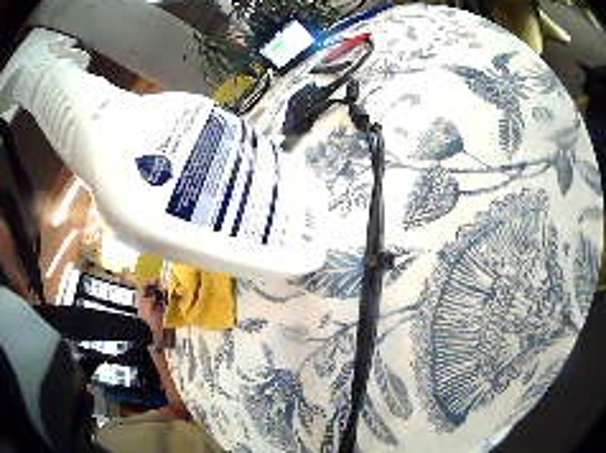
> Seen from the camera, which is farther off, the spot at pixel 278,80 or the spot at pixel 317,100?
Options: the spot at pixel 278,80 | the spot at pixel 317,100
the spot at pixel 278,80
> Depth of the spot at pixel 446,299 from the viewer?
Options: 13.7 centimeters | 8.1 centimeters | 22.9 centimeters
8.1 centimeters
> From the camera's point of view, how much farther is the spot at pixel 418,108 than the spot at pixel 390,339?
Options: 2.6 centimeters | 0.7 centimeters | 1.4 centimeters | 0.4 centimeters
2.6 centimeters
> What's the depth to the spot at pixel 334,268?
Options: 13.5 centimeters | 3.3 centimeters | 27.2 centimeters | 6.7 centimeters
13.5 centimeters
> How far back from the lens is the spot at pixel 439,339?
Options: 4.6 centimeters | 7.7 centimeters | 2.7 centimeters | 12.9 centimeters
7.7 centimeters
> Distance, the spot at pixel 439,339 to the spot at pixel 317,100?
Options: 11.7 centimeters | 115.4 centimeters | 53.8 centimeters | 25.1 centimeters
25.1 centimeters
